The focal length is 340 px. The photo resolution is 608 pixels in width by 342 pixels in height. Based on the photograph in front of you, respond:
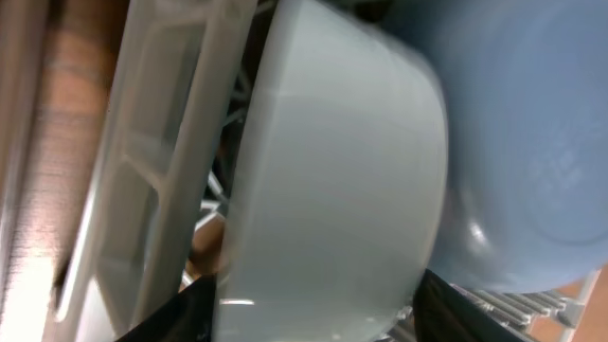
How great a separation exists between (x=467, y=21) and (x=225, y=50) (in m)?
0.073

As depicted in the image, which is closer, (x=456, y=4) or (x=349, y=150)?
(x=349, y=150)

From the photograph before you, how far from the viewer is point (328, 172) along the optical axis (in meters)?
0.074

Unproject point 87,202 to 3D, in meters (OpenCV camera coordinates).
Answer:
(-0.095, 0.014, 0.152)

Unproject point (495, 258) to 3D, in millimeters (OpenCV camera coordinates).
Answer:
(64, 29, 113)

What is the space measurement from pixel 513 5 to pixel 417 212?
68 mm

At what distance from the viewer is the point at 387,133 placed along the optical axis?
8.0 centimetres

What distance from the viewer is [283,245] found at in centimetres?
7.2

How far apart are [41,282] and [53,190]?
0.042m

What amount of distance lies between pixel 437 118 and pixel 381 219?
0.104ft

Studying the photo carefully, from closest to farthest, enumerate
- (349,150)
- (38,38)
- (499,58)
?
(349,150), (499,58), (38,38)

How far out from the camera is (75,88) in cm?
14.0

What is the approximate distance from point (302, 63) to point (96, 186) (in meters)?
0.125

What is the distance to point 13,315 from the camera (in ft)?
0.484

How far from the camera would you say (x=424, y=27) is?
10.7 centimetres

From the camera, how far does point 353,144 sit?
0.248 feet

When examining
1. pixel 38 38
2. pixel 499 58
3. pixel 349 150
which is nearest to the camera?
pixel 349 150

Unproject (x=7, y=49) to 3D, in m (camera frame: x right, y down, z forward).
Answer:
(-0.107, -0.044, 0.125)

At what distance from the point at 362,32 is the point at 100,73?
0.377 ft

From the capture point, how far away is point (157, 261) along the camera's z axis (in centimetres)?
7.9

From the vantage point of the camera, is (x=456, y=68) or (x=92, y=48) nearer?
(x=456, y=68)

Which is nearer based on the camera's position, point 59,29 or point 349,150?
point 349,150

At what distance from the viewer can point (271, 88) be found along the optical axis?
0.070 meters
